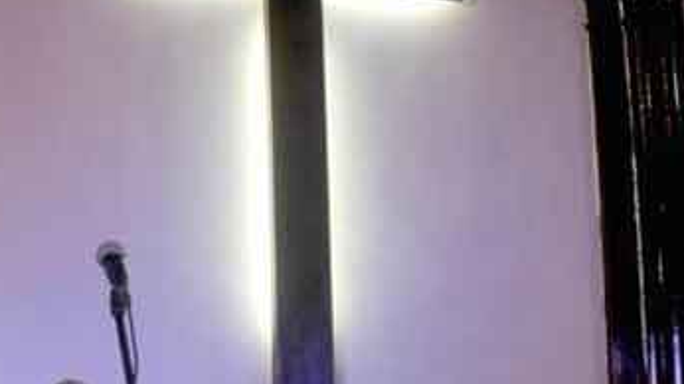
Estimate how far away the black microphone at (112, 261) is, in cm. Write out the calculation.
Edges: (109, 240), (115, 288)
True span across the view ≈ 12.2 cm
Span in pixels = √((115 - 109)² + (288 - 240)²) = 48 px
Focal length ≈ 1450 px
Distance = focal length · true span / span in pixels = 1450 · 12.2 / 48 = 368.5 cm
